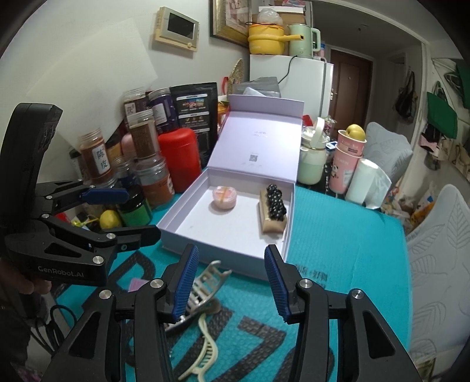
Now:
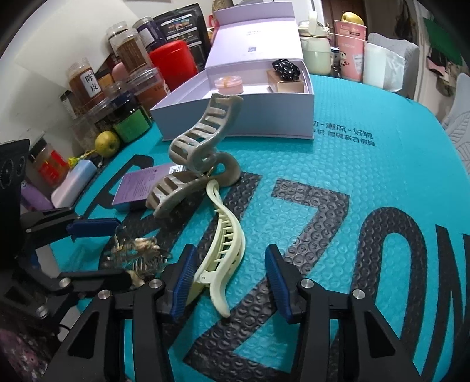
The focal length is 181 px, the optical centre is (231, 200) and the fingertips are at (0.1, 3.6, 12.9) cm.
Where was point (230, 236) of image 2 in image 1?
[210, 352]
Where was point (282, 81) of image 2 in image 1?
[269, 218]
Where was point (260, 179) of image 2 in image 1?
[232, 314]
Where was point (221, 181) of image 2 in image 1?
[207, 312]
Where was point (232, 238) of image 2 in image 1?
[211, 354]
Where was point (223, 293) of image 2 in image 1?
[203, 377]
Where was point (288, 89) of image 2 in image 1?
[272, 224]
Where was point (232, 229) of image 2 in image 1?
[211, 349]
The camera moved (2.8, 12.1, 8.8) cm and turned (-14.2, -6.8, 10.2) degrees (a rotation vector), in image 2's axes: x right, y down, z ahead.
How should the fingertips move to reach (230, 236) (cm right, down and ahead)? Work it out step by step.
In image 1: (210, 352)
Lens distortion: too large to triangulate
Depth ≈ 12.7 cm
Right of the camera = (x - centre x) · depth / focal length = (230 - 231) · 12.7 / 181 = -0.1 cm
Down from the camera = (y - centre y) · depth / focal length = (236 - 200) · 12.7 / 181 = 2.5 cm
Offset = (right, down, depth) - fingertips = (-0.1, 2.5, 12.7) - (0.1, 3.6, 12.9) = (-0.2, -1.1, -0.2) cm
Is that point where the fingertips would close? maybe
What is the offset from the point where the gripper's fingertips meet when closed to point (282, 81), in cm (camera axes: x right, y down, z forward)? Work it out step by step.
In image 1: (269, 218)
Lens distortion: too large to triangulate
Depth ≈ 22.8 cm
Right of the camera ≈ 8.0 cm
Down from the camera ≈ -18.4 cm
Offset = (right, down, depth) - fingertips = (8.0, -18.4, 22.8) - (0.1, 3.6, 12.9) = (7.9, -22.0, 9.9) cm
Is that point where the fingertips would close? no
